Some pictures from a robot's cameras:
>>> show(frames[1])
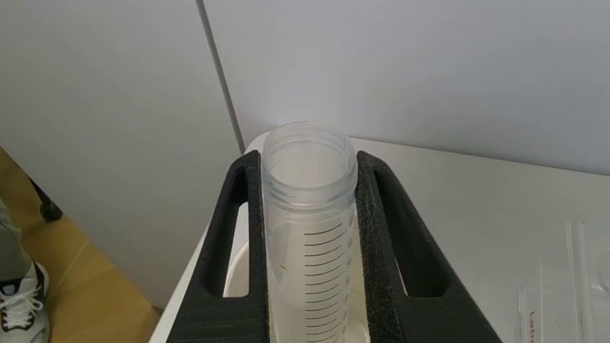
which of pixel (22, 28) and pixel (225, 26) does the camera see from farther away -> pixel (22, 28)
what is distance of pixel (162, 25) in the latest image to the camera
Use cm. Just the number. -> 33.1
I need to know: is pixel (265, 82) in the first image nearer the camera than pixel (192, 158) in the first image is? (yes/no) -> yes
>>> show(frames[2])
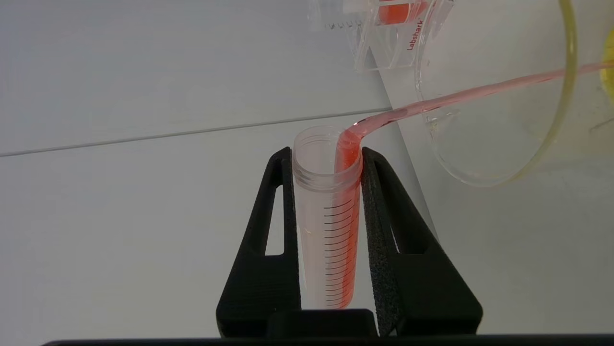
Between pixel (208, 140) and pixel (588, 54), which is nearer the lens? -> pixel (588, 54)
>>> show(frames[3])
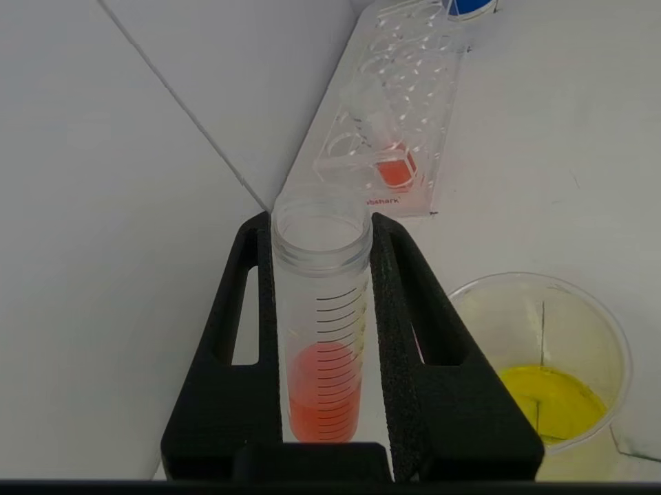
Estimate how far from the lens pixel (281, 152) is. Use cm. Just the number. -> 51.9
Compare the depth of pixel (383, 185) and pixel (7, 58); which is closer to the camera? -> pixel (7, 58)
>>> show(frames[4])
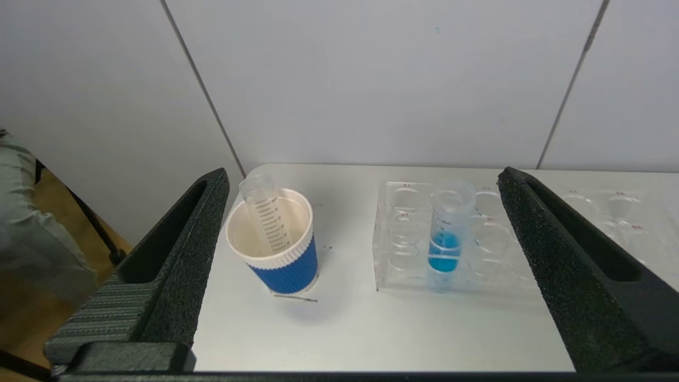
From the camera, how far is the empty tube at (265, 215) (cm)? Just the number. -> 33.5
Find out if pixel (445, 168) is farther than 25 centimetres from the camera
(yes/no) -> yes
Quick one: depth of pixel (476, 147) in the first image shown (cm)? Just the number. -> 32.7
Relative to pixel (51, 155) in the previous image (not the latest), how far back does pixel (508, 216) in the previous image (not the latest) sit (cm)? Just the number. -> 8.6
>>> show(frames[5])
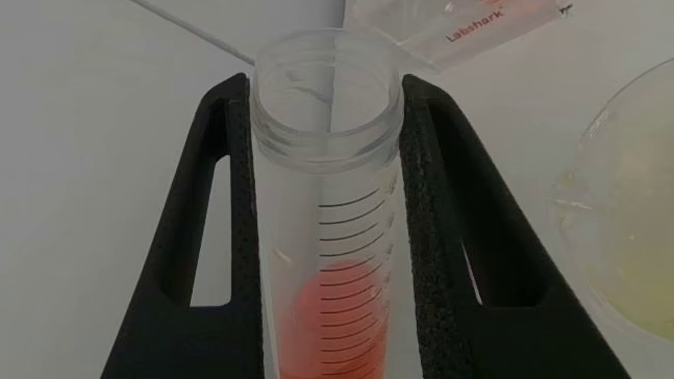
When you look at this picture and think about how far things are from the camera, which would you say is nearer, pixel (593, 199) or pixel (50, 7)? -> pixel (593, 199)
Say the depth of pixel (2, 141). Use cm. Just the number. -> 32.7
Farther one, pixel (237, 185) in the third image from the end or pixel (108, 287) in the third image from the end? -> pixel (237, 185) in the third image from the end
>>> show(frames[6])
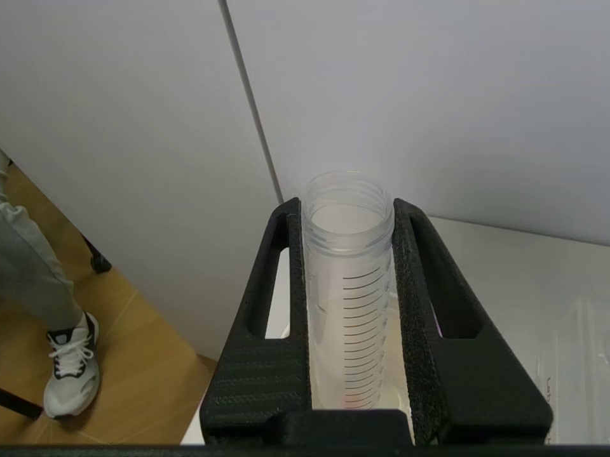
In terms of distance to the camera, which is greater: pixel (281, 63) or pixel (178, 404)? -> pixel (178, 404)
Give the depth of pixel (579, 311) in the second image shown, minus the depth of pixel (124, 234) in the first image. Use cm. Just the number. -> -52.3
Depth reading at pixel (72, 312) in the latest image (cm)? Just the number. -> 107.7
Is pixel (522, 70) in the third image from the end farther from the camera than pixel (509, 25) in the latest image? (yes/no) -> yes
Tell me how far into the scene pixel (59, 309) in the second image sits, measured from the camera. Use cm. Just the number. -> 32.8
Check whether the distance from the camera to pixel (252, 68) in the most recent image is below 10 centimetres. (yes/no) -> no
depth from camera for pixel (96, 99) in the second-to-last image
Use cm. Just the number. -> 36.8
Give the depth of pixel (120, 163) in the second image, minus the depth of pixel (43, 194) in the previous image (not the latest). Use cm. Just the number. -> 5.7
